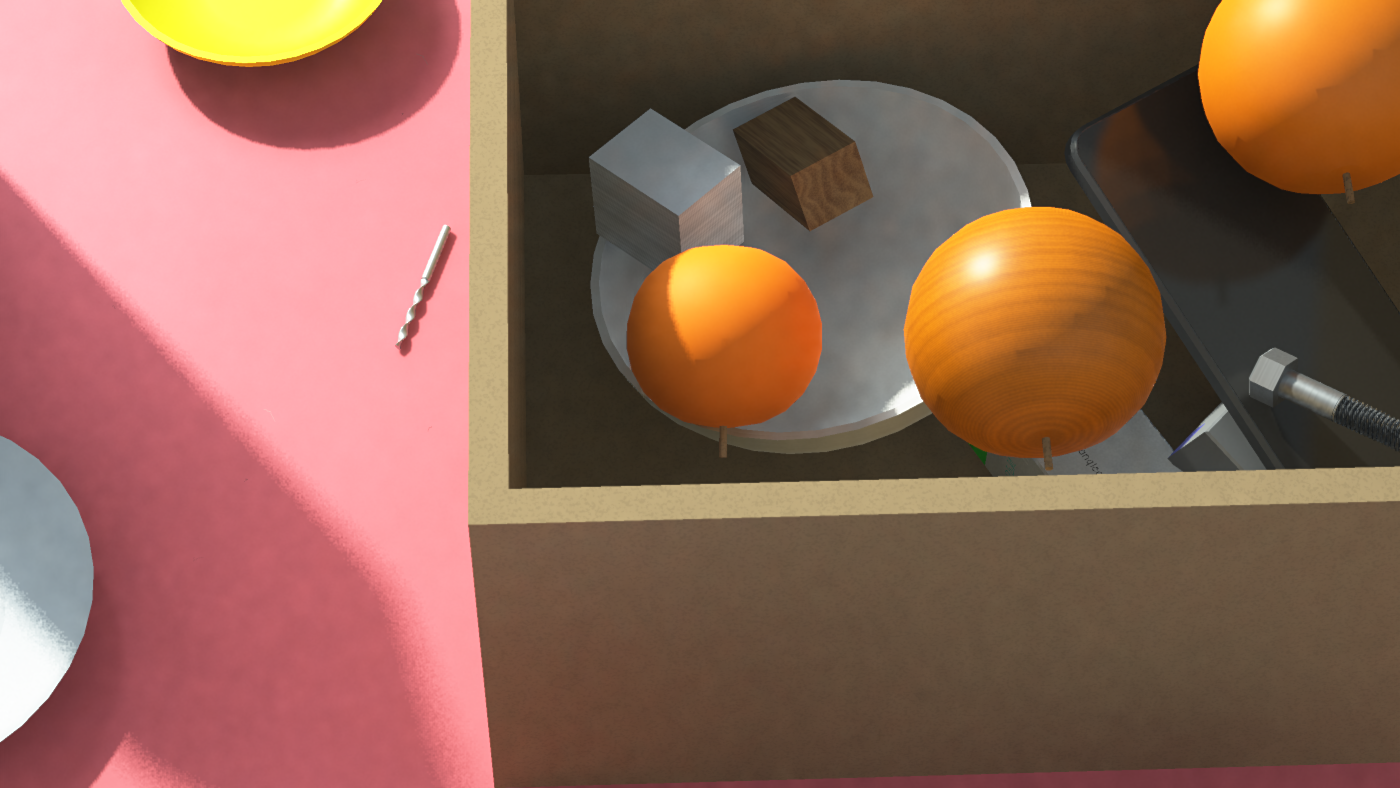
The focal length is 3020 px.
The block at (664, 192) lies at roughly 99.6 centimeters from the camera.
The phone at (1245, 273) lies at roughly 100.7 centimeters from the camera.
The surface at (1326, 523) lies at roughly 86.4 centimeters from the camera.
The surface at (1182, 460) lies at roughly 100.7 centimeters from the camera.
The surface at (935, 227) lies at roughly 104.9 centimeters from the camera.
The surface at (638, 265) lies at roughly 104.9 centimeters from the camera.
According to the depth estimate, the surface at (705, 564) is 87.0 centimeters from the camera.
